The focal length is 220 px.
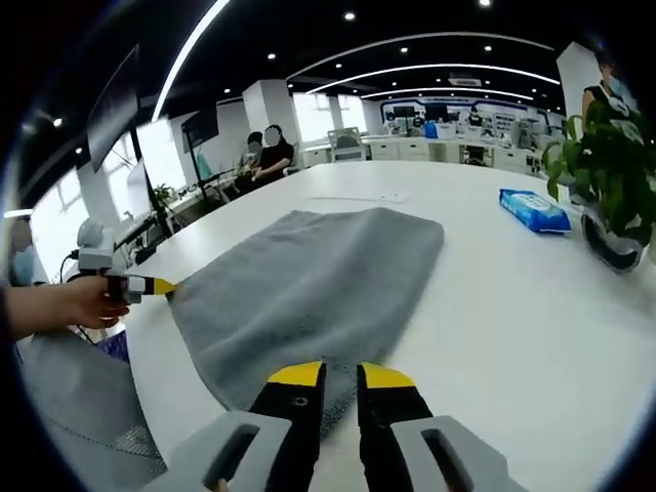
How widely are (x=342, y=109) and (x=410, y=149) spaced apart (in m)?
4.446

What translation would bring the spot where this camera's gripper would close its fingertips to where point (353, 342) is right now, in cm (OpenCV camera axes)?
(0.1, 1.1, 4.3)

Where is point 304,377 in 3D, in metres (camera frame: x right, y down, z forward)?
(-0.014, 0.049, 0.082)

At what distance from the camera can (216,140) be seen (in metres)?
3.093

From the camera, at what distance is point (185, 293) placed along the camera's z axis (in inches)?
11.27

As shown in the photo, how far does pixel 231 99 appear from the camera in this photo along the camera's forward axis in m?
2.961

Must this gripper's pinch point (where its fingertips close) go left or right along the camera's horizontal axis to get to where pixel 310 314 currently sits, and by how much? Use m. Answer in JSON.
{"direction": "left", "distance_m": 0.038}

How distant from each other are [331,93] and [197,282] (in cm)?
664.8

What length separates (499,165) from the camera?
171.7 centimetres

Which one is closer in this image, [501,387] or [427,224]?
[501,387]

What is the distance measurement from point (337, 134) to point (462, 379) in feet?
9.524

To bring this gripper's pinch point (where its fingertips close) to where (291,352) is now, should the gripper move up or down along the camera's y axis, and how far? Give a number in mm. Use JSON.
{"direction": "down", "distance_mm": 22}

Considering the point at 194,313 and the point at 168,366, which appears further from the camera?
the point at 194,313

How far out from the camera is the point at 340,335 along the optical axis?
177mm

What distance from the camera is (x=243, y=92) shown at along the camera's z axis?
281.2 centimetres

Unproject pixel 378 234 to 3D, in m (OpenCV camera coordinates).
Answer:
(0.057, -0.039, 0.297)

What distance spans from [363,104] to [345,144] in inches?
182.59

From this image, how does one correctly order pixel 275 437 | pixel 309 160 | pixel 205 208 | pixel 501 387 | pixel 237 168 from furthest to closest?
pixel 309 160, pixel 237 168, pixel 205 208, pixel 501 387, pixel 275 437

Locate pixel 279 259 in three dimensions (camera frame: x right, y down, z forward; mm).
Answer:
(-90, -4, 325)

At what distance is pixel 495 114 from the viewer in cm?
329.2

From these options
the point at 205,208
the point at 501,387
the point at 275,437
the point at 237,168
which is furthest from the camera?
the point at 237,168

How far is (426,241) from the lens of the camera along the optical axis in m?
0.282

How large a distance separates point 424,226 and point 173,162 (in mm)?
3998

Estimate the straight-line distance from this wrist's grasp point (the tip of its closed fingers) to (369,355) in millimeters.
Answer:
42

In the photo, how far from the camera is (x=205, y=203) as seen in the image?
172.0 centimetres

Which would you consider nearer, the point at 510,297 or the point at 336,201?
the point at 510,297

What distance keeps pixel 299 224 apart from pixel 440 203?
303 mm
